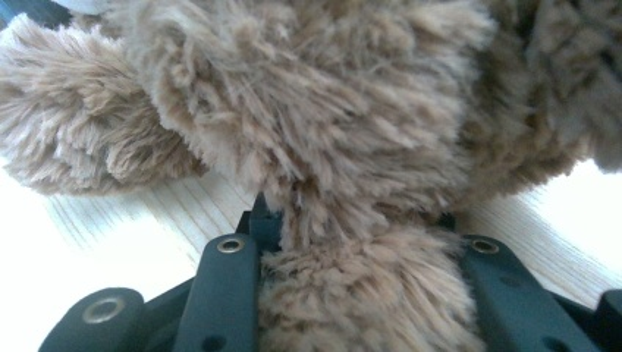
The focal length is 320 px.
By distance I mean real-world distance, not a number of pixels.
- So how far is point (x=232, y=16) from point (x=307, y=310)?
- 5.9 centimeters
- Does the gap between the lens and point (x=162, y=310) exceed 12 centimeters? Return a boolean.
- False
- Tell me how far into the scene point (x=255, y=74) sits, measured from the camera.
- 6.3 centimeters
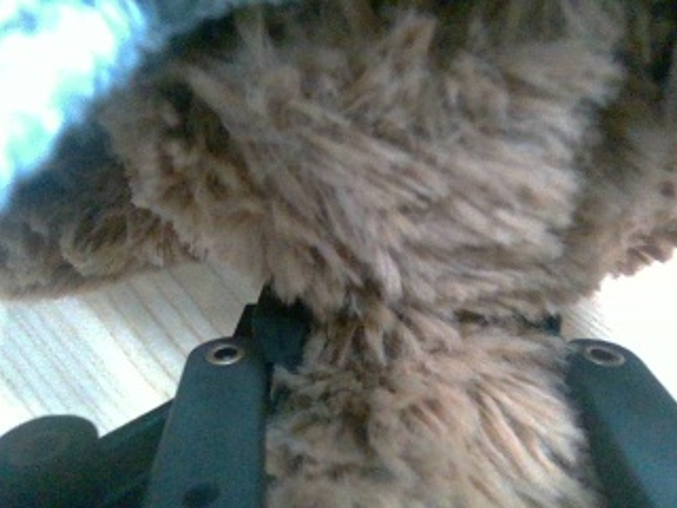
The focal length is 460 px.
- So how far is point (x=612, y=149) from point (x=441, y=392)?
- 4.4 centimeters
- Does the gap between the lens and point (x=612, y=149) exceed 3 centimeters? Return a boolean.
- True
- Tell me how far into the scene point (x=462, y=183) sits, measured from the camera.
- 6.5 centimeters
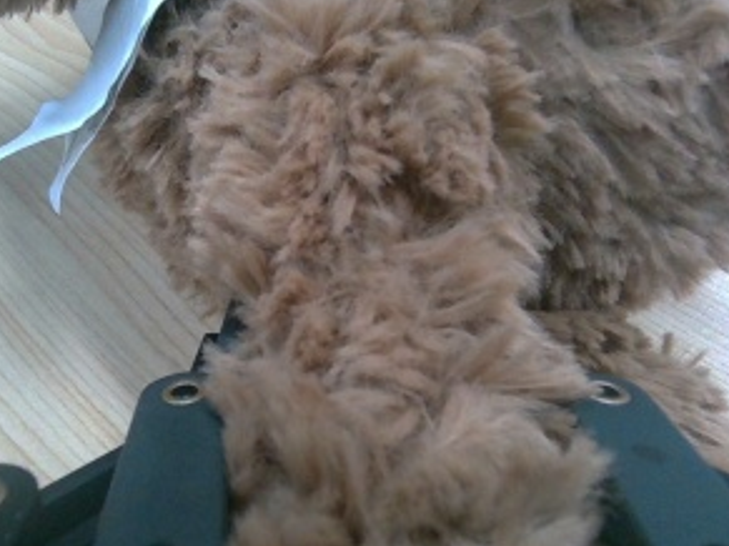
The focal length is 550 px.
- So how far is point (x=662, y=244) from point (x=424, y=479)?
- 6.7 centimeters
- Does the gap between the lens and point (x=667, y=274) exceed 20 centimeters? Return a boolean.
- False
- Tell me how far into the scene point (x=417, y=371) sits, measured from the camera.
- 6.9 centimeters
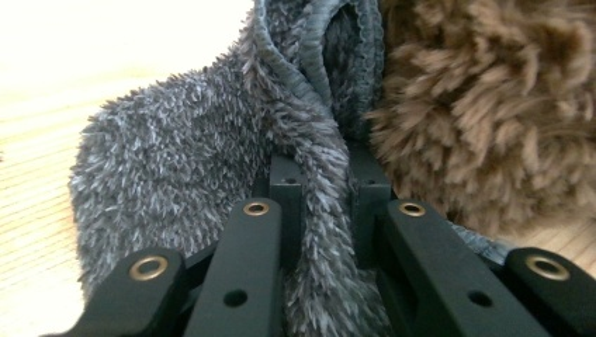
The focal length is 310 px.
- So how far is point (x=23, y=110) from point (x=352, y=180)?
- 14.6 centimeters
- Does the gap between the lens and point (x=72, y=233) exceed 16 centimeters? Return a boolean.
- False
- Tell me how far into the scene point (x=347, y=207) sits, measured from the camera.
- 8.7 centimeters
